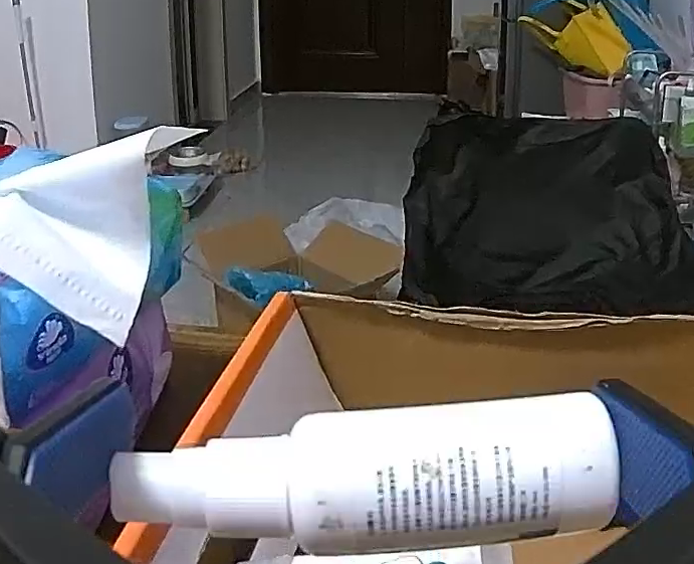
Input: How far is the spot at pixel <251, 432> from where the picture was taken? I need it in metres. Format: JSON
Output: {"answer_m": 0.257}
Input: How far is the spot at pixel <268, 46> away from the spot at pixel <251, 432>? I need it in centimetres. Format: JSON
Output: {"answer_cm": 445.8}
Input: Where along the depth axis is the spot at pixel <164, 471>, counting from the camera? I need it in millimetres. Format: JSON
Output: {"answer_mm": 134}
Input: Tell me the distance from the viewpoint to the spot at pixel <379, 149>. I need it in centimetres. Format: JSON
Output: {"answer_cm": 340.1}
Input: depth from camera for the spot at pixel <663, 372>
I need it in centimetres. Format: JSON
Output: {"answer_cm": 30.2}
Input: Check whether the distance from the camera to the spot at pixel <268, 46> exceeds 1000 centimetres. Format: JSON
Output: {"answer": false}
